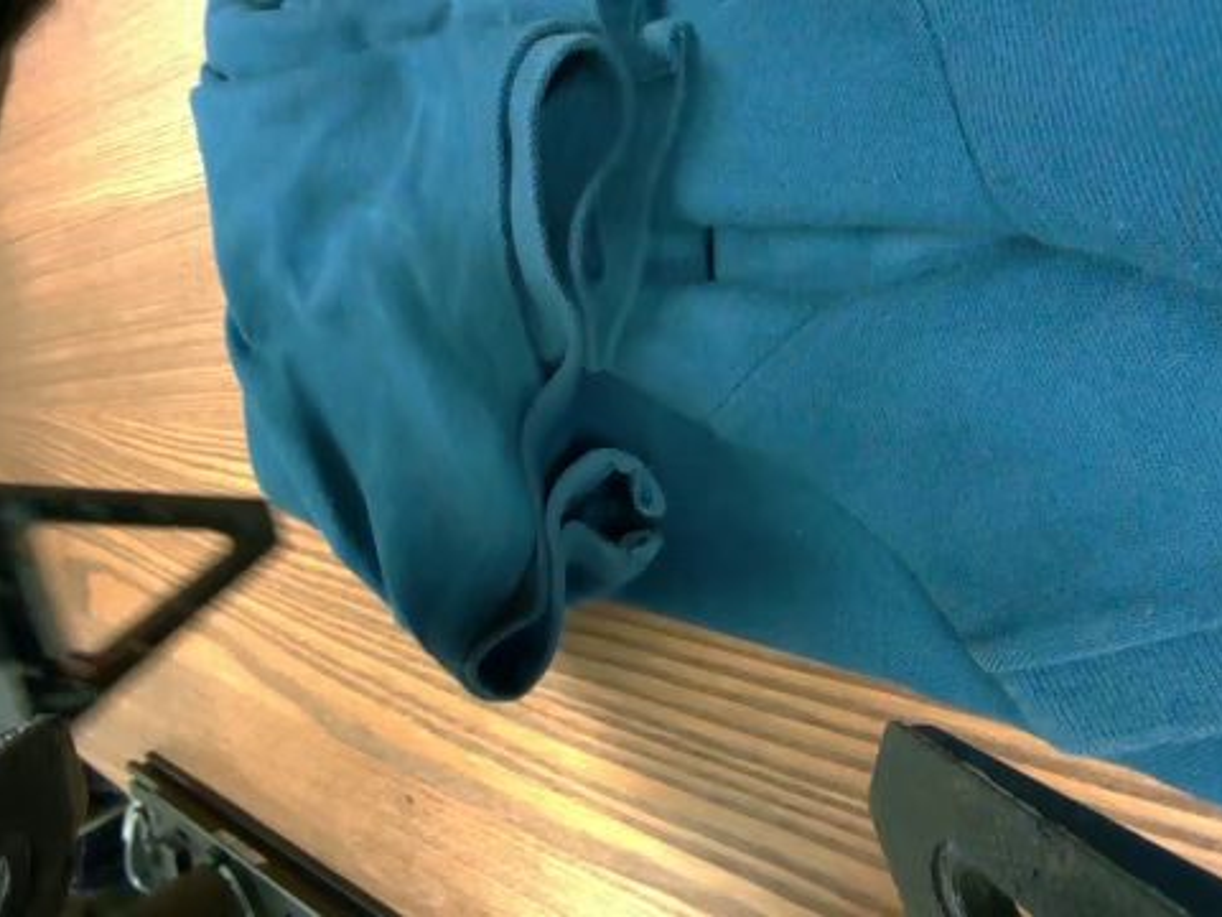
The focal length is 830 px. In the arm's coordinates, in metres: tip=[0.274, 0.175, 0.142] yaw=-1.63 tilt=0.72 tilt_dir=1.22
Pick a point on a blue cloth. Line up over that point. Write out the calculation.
Blue cloth: pixel (772, 317)
Spot straight below the gripper: (867, 499)
Gap right in the picture: about -0.027 m
Gap up in the picture: about 0.042 m
Picture right, in the arm's axes = (cos(yaw), sin(yaw)) = (cos(-1.63), sin(-1.63)) = (-0.059, -0.998)
Picture up, in the arm's axes = (-sin(yaw), cos(yaw)) = (0.998, -0.059)
Move = gap right * picture right + gap up * picture up = -0.027 * (-0.059, -0.998) + 0.042 * (0.998, -0.059) = (0.044, 0.024) m
Goal = tip + move = (0.274, 0.175) + (0.044, 0.024) = (0.318, 0.199) m
Distance to move = sqrt(0.044^2 + 0.024^2) = 0.050 m
Already lined up (within 0.02 m)? 0.050 >= 0.02, so no
